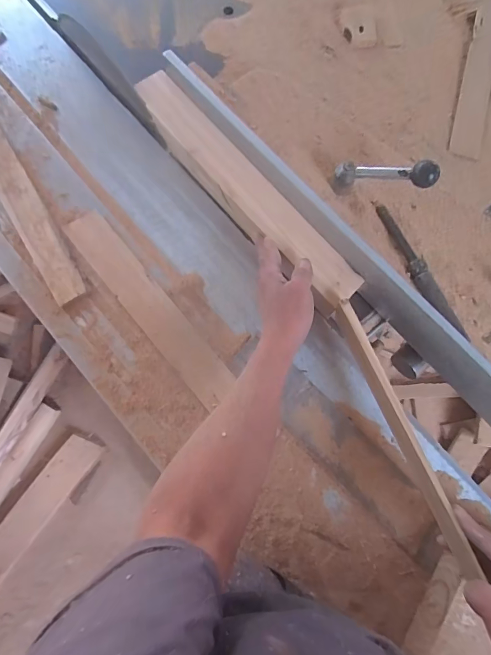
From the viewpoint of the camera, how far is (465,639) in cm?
40.0

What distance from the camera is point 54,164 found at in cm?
60.7

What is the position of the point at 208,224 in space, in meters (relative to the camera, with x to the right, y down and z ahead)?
(-0.055, -0.156, 0.586)

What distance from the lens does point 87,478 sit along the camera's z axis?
4.317 feet

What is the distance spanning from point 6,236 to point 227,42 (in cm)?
48.1

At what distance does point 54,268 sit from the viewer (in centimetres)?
55.7

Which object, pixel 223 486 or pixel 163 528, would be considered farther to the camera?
pixel 223 486

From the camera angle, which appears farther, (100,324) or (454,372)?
(100,324)

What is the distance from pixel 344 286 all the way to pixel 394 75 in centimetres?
42.1

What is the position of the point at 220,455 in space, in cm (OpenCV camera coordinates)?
(-2.2, 11.6, 34.0)

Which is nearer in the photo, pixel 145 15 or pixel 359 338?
pixel 359 338

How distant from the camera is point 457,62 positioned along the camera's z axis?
65.2 cm

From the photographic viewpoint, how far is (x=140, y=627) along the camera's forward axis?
0.196m

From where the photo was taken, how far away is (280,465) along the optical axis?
497 mm

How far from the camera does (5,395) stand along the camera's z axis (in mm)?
1315

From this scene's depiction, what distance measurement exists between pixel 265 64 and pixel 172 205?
30.4 cm

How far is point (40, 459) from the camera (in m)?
1.347

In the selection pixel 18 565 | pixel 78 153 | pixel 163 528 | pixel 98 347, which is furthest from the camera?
pixel 18 565

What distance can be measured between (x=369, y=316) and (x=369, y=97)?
382mm

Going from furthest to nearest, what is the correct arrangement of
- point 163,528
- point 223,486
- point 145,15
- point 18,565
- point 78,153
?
point 18,565, point 145,15, point 78,153, point 223,486, point 163,528

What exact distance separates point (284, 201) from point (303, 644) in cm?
49.0

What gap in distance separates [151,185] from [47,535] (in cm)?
122.5

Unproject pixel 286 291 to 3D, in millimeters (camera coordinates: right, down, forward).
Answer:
(48, -41, 439)
